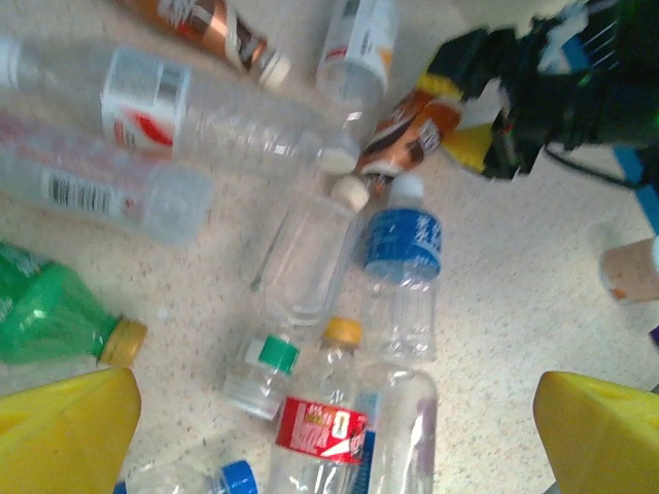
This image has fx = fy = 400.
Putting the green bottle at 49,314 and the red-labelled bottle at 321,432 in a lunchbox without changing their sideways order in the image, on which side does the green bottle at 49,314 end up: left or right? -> Left
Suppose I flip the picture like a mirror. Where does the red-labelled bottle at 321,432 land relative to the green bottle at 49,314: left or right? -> Left
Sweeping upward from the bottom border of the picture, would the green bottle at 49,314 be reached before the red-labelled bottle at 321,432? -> No
